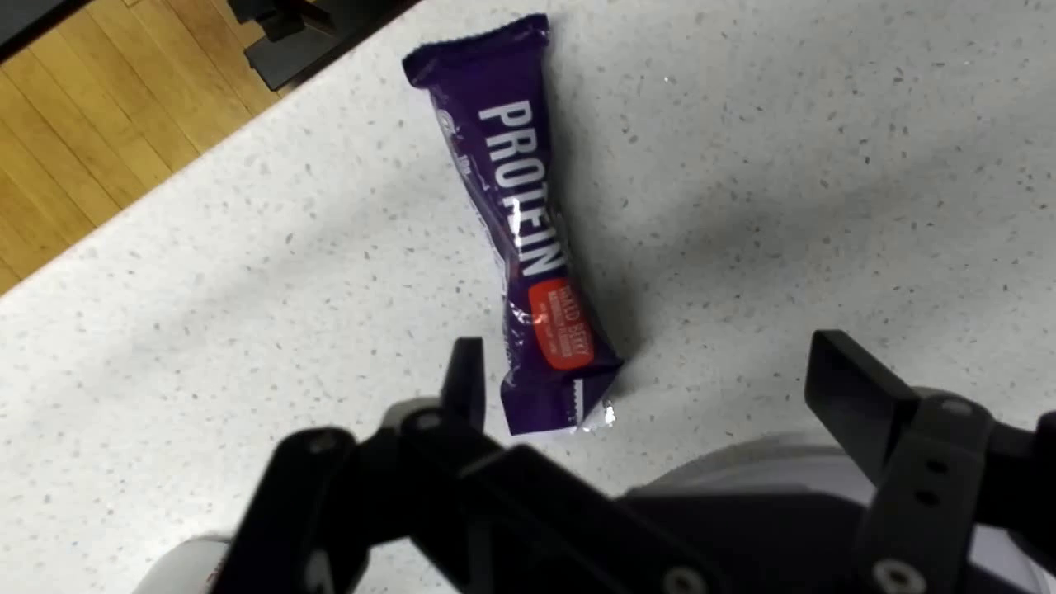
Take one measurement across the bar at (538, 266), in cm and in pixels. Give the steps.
Actual size ~ 14.2 cm
Endpoints: (473, 36), (583, 423)
Size in the image = sqrt((583 - 473)**2 + (423 - 36)**2) = 402 px
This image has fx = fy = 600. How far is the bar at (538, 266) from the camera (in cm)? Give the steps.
Depth = focal length * actual size / size in the image = 600 * 14.2 / 402 = 21.2 cm
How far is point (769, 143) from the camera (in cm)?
22.6
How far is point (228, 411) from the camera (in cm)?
24.5
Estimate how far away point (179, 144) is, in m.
1.042
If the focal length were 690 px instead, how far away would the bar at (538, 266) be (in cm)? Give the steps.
Depth = focal length * actual size / size in the image = 690 * 14.2 / 402 = 24.4 cm
